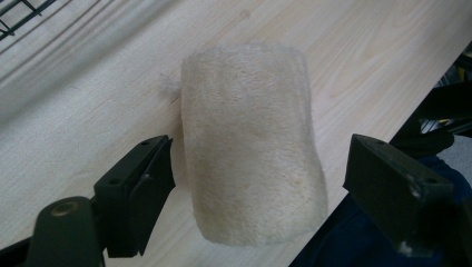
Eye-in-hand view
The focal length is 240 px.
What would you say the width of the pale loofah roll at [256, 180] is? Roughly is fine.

~5 centimeters

